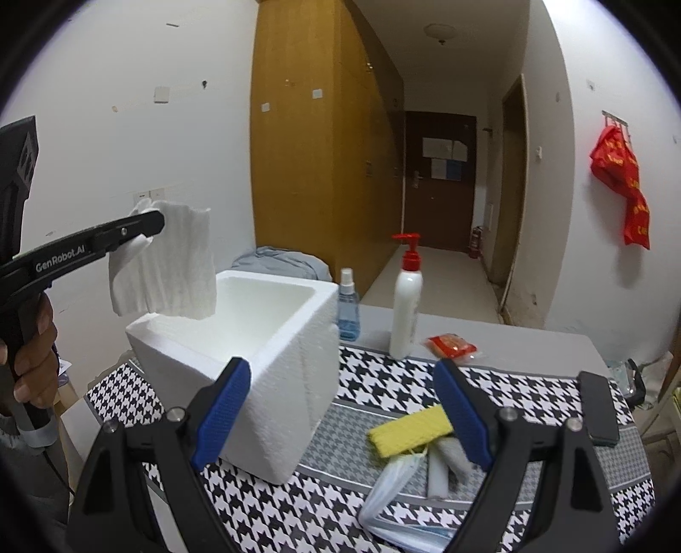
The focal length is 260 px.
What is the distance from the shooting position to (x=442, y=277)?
2.697 m

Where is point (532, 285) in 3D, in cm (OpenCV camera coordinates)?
(121.5, -2.7, 133.1)

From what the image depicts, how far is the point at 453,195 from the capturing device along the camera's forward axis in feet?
10.828

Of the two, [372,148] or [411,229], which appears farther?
[411,229]

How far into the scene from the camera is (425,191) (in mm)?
3434

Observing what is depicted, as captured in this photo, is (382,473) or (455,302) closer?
(382,473)

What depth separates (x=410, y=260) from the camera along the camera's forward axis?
36.4 cm

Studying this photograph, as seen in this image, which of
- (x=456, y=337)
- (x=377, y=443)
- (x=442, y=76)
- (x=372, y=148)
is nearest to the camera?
(x=377, y=443)

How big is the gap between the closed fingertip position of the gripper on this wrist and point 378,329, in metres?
0.372

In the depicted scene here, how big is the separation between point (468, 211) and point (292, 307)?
3.715 metres

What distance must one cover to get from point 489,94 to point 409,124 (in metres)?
1.301

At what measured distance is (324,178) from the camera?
4.459ft

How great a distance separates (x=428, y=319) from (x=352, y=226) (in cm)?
134.6

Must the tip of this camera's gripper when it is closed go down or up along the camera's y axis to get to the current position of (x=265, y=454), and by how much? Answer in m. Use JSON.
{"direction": "down", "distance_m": 0.099}

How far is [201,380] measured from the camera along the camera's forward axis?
0.158 metres

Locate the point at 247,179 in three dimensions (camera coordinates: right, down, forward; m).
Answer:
(-0.599, -0.708, 1.496)

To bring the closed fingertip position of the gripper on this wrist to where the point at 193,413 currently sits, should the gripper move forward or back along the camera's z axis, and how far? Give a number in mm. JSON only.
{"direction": "back", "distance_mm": 57}

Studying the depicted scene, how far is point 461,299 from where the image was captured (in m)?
2.228

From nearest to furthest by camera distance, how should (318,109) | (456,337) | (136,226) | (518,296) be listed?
(136,226) → (456,337) → (318,109) → (518,296)

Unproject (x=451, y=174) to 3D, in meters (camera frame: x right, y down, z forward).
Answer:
(1.560, -1.626, 3.191)

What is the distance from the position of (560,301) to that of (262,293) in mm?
1415

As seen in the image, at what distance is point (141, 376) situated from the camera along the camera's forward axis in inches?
13.35

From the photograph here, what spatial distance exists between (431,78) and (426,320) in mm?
3929

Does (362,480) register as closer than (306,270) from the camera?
Yes

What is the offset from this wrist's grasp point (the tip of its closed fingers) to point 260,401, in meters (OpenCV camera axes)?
(-0.055, 0.039, 0.029)

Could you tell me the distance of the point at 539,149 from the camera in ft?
3.694

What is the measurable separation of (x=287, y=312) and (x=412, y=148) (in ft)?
12.273
